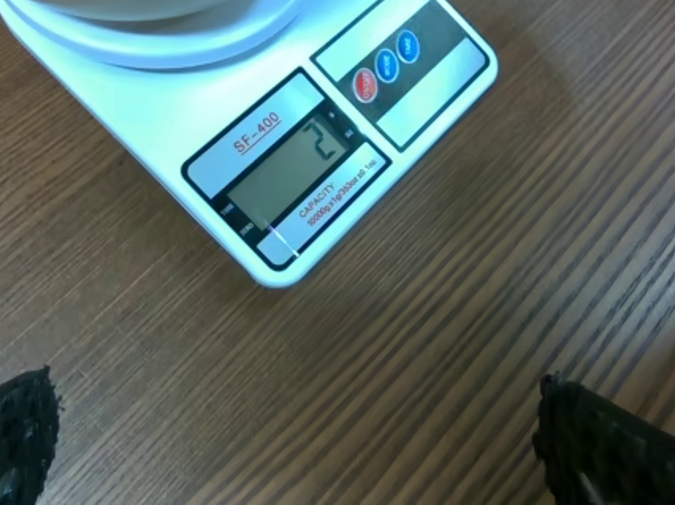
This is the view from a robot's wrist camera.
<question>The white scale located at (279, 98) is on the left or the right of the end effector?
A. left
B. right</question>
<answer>A.</answer>
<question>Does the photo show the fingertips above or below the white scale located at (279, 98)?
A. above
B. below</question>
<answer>B.</answer>
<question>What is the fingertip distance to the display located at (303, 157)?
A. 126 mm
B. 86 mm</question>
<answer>A.</answer>
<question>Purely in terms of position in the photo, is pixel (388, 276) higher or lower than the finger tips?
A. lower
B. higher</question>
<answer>B.</answer>
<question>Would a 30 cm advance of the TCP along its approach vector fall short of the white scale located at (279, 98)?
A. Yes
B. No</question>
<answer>B.</answer>
